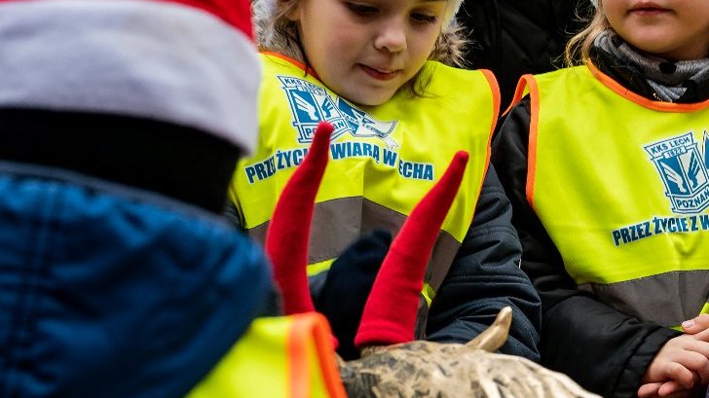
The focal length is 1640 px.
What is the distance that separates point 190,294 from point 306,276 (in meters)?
0.48

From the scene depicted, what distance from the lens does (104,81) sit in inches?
54.4

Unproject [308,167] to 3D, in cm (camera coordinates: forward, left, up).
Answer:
(181, 5, 3)

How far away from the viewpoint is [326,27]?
2897 millimetres

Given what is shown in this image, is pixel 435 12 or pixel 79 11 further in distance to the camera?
pixel 435 12

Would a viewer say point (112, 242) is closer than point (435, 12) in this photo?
Yes

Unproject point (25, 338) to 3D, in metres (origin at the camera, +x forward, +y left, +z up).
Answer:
(1.34, 0.26, -0.11)

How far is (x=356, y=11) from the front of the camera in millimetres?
2901

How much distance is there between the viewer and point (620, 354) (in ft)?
9.17

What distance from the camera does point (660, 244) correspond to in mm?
2968

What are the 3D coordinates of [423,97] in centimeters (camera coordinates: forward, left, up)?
(298, -12, 18)

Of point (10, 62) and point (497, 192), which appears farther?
point (497, 192)

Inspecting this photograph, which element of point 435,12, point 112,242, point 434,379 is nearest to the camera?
point 112,242

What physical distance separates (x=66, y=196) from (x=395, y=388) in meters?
0.47

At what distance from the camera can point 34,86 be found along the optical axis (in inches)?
54.5

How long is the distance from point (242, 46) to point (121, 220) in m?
0.22

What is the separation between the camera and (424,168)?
2.90 m

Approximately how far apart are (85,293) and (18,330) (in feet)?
0.19

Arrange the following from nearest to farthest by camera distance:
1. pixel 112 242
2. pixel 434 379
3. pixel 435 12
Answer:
pixel 112 242 < pixel 434 379 < pixel 435 12

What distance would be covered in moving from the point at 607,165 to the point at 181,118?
5.69 ft

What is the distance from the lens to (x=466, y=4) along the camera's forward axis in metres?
3.48

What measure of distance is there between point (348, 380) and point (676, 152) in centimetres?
148

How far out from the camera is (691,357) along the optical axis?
2.73 meters
